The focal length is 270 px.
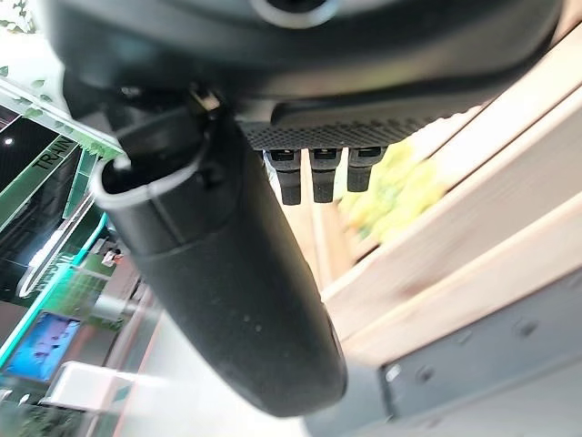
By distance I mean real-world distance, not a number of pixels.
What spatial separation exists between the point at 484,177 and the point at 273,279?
4.47 inches

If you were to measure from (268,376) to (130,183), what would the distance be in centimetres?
6.9

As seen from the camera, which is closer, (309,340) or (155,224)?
(155,224)

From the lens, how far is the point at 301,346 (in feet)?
0.284

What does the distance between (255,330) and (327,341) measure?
0.107 feet

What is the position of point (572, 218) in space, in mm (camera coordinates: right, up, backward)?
(149, 4, -142)

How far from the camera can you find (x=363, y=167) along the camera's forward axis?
0.430 ft

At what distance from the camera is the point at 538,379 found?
182 millimetres

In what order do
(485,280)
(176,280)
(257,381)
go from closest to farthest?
(176,280), (257,381), (485,280)

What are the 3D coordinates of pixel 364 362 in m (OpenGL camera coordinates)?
(0.064, -0.119, -0.237)

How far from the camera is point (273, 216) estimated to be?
0.233 ft

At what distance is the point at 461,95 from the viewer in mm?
53

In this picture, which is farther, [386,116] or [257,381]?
[257,381]

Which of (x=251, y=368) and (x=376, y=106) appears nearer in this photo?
(x=376, y=106)

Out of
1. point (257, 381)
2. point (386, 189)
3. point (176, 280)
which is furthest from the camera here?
point (386, 189)

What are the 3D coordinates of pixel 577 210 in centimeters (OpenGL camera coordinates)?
(14.9, 0.8, -13.9)

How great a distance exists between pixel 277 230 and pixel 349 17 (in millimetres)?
47

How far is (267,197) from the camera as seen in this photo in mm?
69

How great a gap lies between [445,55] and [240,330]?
7.5 cm

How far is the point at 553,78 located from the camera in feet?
0.806

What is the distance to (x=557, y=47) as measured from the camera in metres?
0.252

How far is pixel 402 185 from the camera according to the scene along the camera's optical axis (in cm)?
33.4
